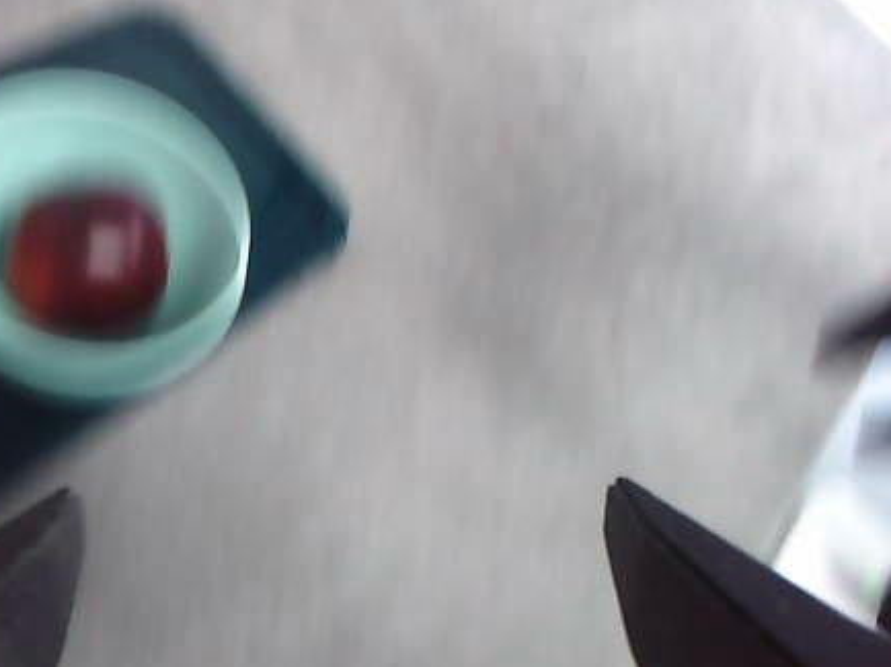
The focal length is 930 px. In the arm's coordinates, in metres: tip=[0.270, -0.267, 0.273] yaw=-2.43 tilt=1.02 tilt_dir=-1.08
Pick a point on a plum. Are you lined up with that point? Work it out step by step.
Plum: pixel (87, 263)
Going straight down, the gripper lands: below the image
Gap right in the image ≈ -0.038 m
Gap up in the image ≈ 0.167 m
Image right, in the arm's axes = (cos(yaw), sin(yaw)) = (cos(-2.43), sin(-2.43)) = (-0.757, -0.653)
Image up, in the arm's axes = (-sin(yaw), cos(yaw)) = (0.653, -0.757)
Move = gap right × image right + gap up × image up = -0.038 × (-0.757, -0.653) + 0.167 × (0.653, -0.757) = (0.138, -0.102) m
New position = tip + move = (0.270, -0.267) + (0.138, -0.102) = (0.408, -0.369) m
Length of the move = √(0.138² + (-0.102)²) = 0.172 m
Lined up (within 0.02 m)? 0.172 ≥ 0.02, so no
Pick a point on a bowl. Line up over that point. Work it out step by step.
Bowl: pixel (198, 298)
Going straight down, the gripper lands: below the image
Gap right in the image ≈ 0.008 m
Gap up in the image ≈ 0.170 m
Image right, in the arm's axes = (cos(yaw), sin(yaw)) = (cos(-2.43), sin(-2.43)) = (-0.757, -0.653)
Image up, in the arm's axes = (-sin(yaw), cos(yaw)) = (0.653, -0.757)
Move = gap right × image right + gap up × image up = 0.008 × (-0.757, -0.653) + 0.170 × (0.653, -0.757) = (0.105, -0.134) m
New position = tip + move = (0.270, -0.267) + (0.105, -0.134) = (0.375, -0.401) m
Length of the move = √(0.105² + (-0.134)²) = 0.170 m
Lined up before the move (within 0.02 m)? 0.170 ≥ 0.02, so no
